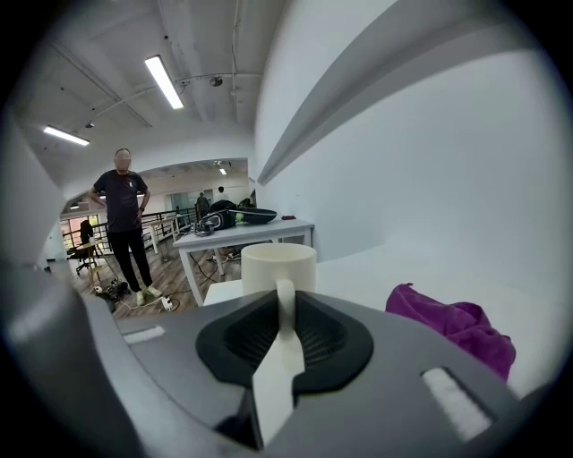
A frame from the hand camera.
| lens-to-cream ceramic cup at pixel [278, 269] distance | 0.11m |
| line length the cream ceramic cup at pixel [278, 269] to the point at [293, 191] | 1.28m |
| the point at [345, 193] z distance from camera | 0.64m |
